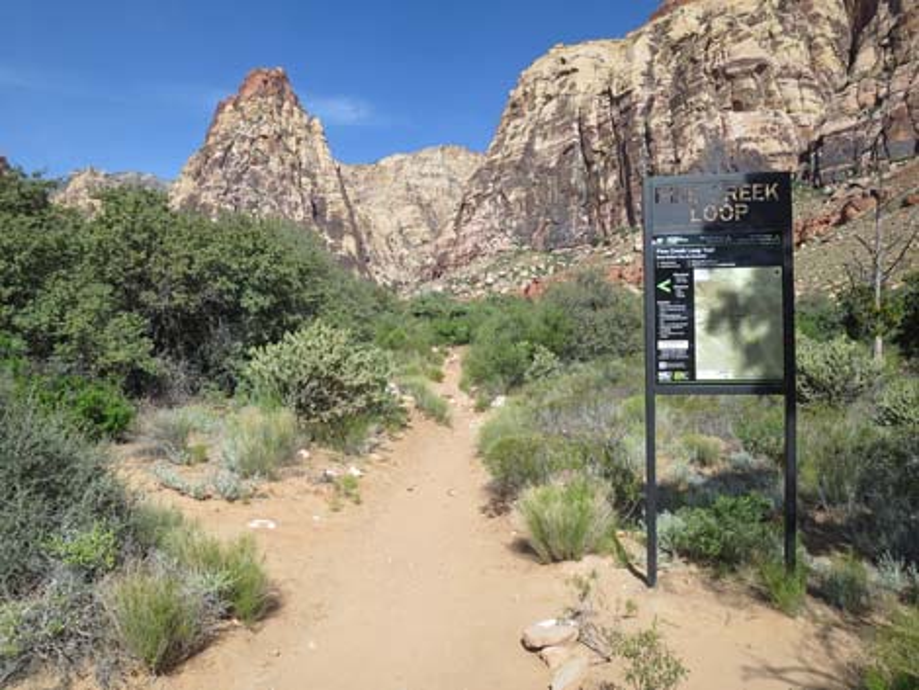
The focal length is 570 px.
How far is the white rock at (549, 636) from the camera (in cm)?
354.4
